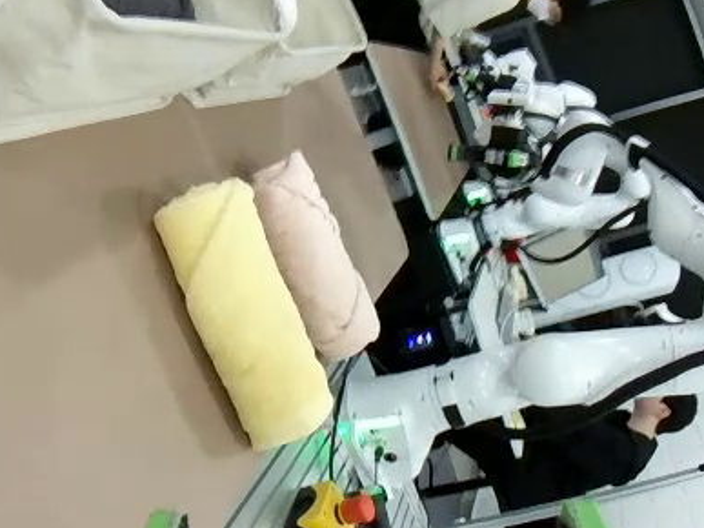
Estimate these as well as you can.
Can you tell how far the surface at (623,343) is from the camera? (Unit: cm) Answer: It's roughly 91.7 centimeters from the lens.
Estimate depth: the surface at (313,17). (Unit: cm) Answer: That's 81.2 centimeters.
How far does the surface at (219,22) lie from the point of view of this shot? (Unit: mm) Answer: It's roughly 554 millimeters from the lens.
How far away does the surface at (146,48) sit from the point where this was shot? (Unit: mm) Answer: The surface at (146,48) sits about 360 millimeters away.
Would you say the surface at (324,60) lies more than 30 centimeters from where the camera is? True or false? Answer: true
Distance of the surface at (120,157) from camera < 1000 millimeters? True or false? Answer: true
